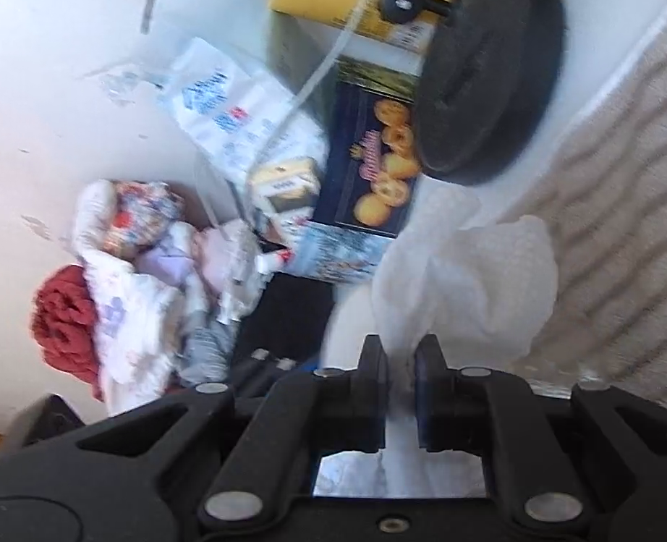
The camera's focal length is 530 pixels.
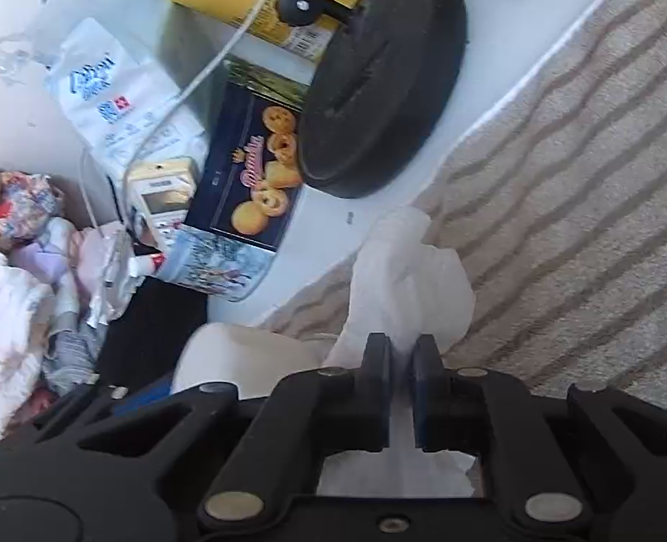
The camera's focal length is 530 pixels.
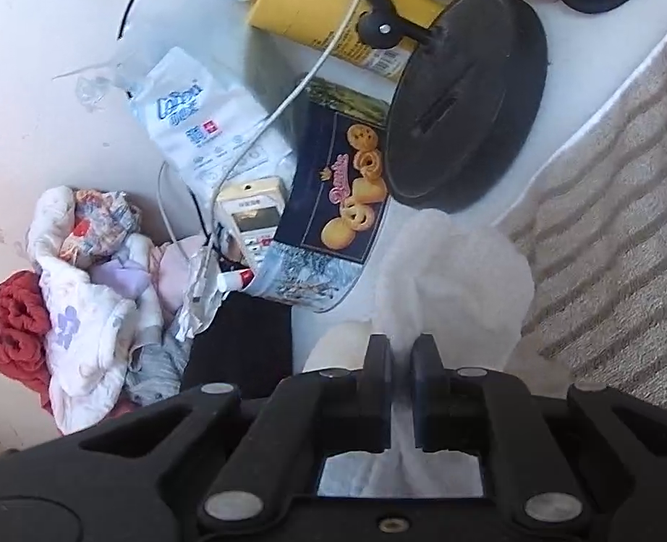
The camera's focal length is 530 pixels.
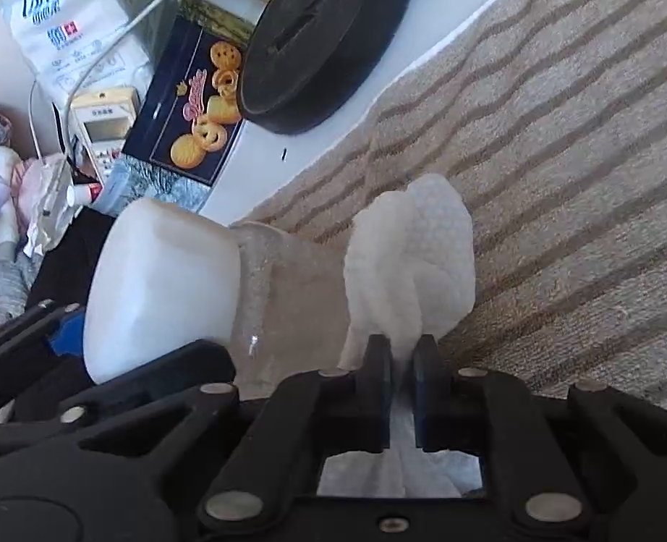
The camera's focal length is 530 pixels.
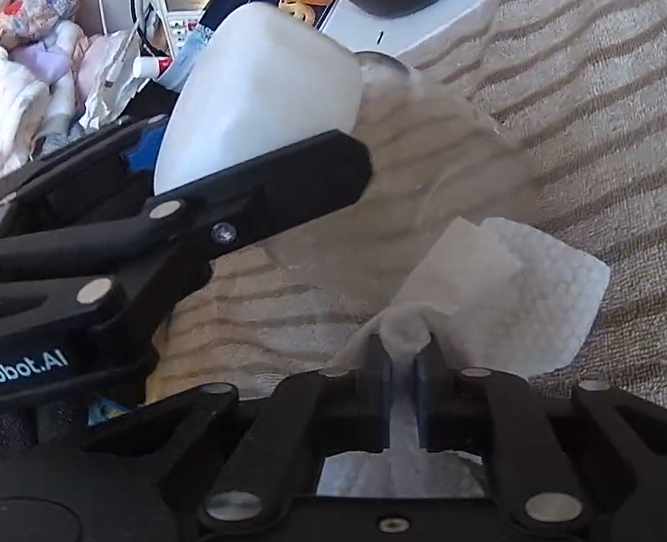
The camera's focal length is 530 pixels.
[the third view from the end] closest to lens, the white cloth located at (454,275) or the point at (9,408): The white cloth located at (454,275).
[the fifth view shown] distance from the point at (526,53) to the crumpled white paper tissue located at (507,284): 11 cm.
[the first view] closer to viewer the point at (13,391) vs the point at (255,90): The point at (255,90).
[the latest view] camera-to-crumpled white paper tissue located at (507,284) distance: 13 cm.
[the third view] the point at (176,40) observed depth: 32 cm.
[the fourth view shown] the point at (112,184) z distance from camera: 40 cm.
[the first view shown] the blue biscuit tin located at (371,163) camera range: 42 cm.
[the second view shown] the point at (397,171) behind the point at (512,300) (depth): 10 cm.
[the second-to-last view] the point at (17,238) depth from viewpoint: 52 cm.
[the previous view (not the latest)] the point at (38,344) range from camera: 19 cm.
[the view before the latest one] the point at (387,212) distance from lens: 15 cm.
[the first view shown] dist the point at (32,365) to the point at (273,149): 144 cm.
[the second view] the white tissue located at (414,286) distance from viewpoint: 14 cm.
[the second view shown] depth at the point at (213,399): 9 cm.
